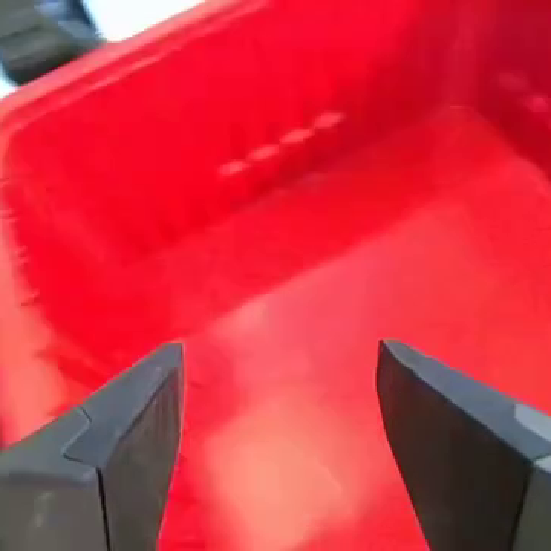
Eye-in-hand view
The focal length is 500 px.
The forward offset of the bin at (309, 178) from the gripper's fingertips along the gripper's pointing direction is 15 in.
The side-to-side move that centers the gripper on the bin is 2 in right.
